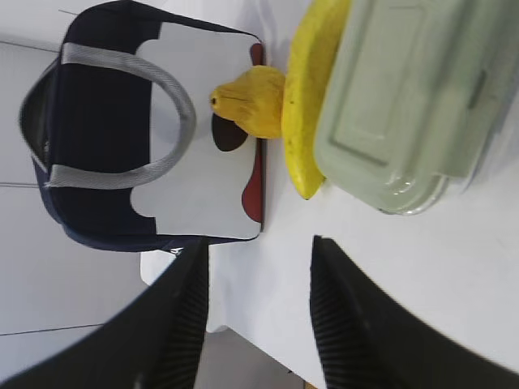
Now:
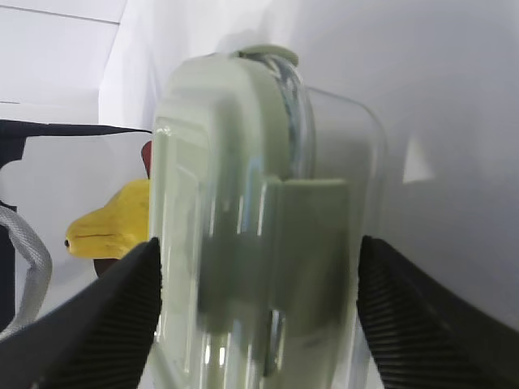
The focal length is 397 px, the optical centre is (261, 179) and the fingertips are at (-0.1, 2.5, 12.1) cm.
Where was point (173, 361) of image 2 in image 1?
[359, 139]
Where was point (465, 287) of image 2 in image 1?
out of view
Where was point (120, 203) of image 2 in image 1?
[252, 79]
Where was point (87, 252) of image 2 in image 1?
[226, 111]
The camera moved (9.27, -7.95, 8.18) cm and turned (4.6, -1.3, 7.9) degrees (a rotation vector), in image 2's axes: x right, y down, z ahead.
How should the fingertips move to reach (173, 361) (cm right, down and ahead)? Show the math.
In image 1: (359, 139)
Lens distortion: small
Corrected for the turn = (359, 139) rotated by (-4.6, 1.3, -7.9) degrees = (364, 157)
Shift in y = 157 - 361 = -204 px
Pixels from centre = 157 - 179 = -22 px
Depth = (focal length × move down - pixels from centre × move ahead) / shift = (397 × (-7.95) - (-22) × 8.18) / (-204) = (-3156.15 - (-179.96)) / (-204) = -2976.19 / (-204) = 14.6 cm
Right of the camera = (x - centre x) × depth / focal length = (173 - 261) × 14.6 / 397 = -3.2 cm
Down from the camera = (y - centre y) × depth / focal length = (361 - 179) × 14.6 / 397 = 6.7 cm
From the fingertips = (right, down, depth) - fingertips = (-3.2, 6.7, 14.6) - (-0.1, 2.5, 12.1) = (-3.1, 4.2, 2.5) cm
Would the fingertips close on that exact spot? no
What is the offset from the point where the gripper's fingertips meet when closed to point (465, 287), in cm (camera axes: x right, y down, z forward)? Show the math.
In image 1: out of view, so can't triangulate
Estimated depth ≈ 10.9 cm
Right of the camera = (x - centre x) × depth / focal length = (465 - 261) × 10.9 / 397 = 5.6 cm
Down from the camera = (y - centre y) × depth / focal length = (287 - 179) × 10.9 / 397 = 3.0 cm
From the fingertips = (right, down, depth) - fingertips = (5.6, 3.0, 10.9) - (-0.1, 2.5, 12.1) = (5.7, 0.5, -1.2) cm
Would the fingertips close on that exact spot? no
